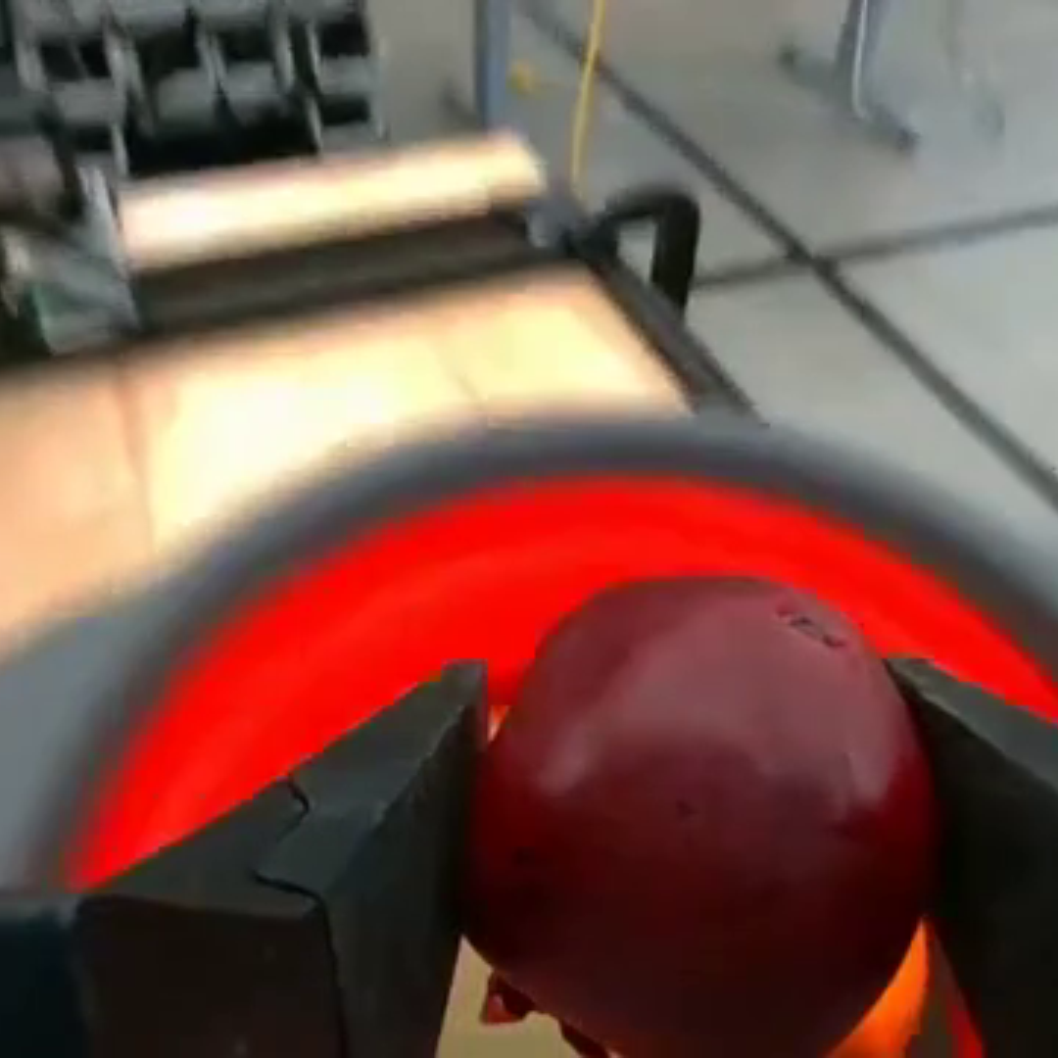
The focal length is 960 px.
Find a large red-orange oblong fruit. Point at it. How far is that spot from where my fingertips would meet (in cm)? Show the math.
Where the fingertips would meet: at (679, 698), depth ≈ 10.9 cm
Large red-orange oblong fruit: at (703, 818), depth ≈ 7.8 cm
Forward = object depth − fingertip depth = 7.8 − 10.9 = -3.1 cm
Right of the fingertips ≈ -0.1 cm
Down from the fingertips ≈ 0.5 cm
Distance = √(forward² + right² + down²) = √((-3.1)² + (-0.1)² + 0.5²) = 3.1 cm
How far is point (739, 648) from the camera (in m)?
0.085
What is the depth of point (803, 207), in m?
2.446
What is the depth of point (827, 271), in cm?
223.8
